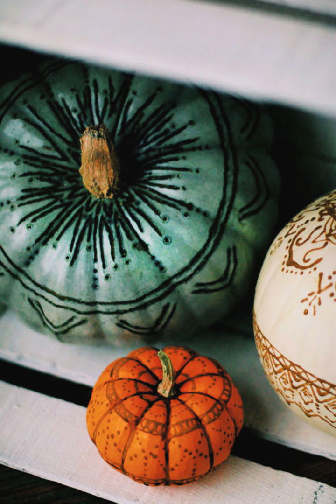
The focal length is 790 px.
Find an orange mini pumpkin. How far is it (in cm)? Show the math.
Position in the image: (165, 415)
Endpoints: (87, 416), (242, 414)
Span in the image = √((242 − 87)² + (416 − 414)²) = 155 px
Actual span ≈ 8.9 cm
Depth = focal length × actual span ÷ span in the image = 790 × 8.9 ÷ 155 = 45.4 cm
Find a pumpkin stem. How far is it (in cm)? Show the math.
Position in the image: (99, 162)
Endpoints: (94, 126), (104, 197)
Span in the image = √((104 − 94)² + (197 − 126)²) = 72 px
Actual span ≈ 4.3 cm
Depth = focal length × actual span ÷ span in the image = 790 × 4.3 ÷ 72 = 47.2 cm
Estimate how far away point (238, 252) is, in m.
0.493
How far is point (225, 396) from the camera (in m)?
0.460
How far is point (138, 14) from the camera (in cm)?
32.6
